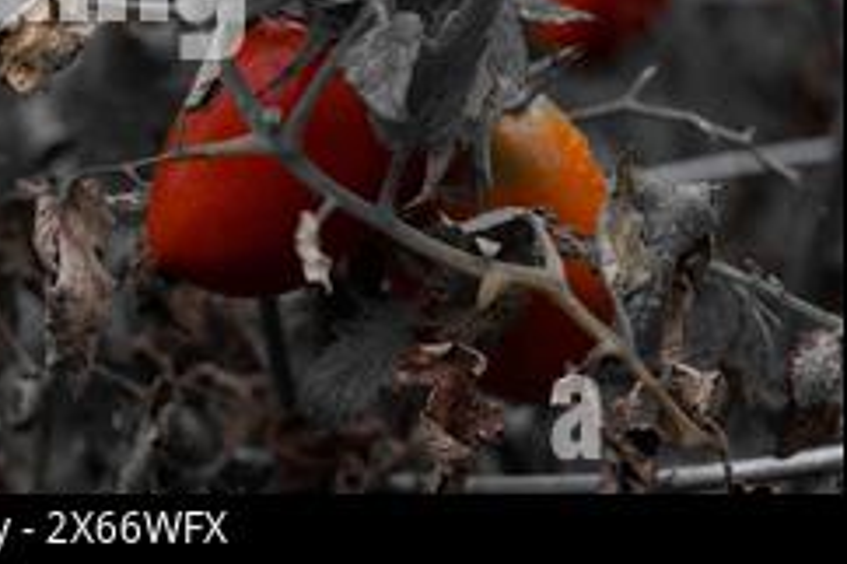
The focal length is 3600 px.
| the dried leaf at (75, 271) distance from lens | 76.9 cm. |
